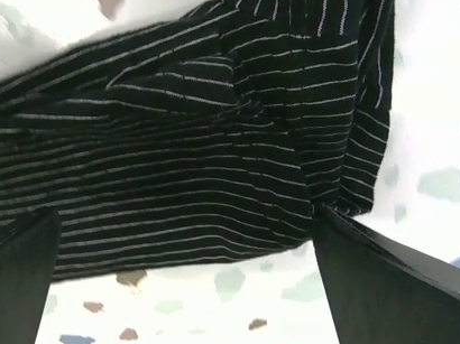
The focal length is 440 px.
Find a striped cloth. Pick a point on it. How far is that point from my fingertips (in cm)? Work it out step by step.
Where the fingertips would meet: pixel (183, 215), depth ≈ 14.9 cm
Striped cloth: pixel (186, 139), depth ≈ 15.5 cm
Forward = object depth − fingertip depth = 15.5 − 14.9 = 0.6 cm
Right of the fingertips ≈ 0.1 cm
Down from the fingertips ≈ -2.6 cm
Distance = √(forward² + right² + down²) = √(0.6² + 0.1² + (-2.6)²) = 2.7 cm
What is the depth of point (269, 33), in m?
0.129
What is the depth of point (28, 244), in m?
0.122
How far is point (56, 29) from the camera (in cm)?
14.7
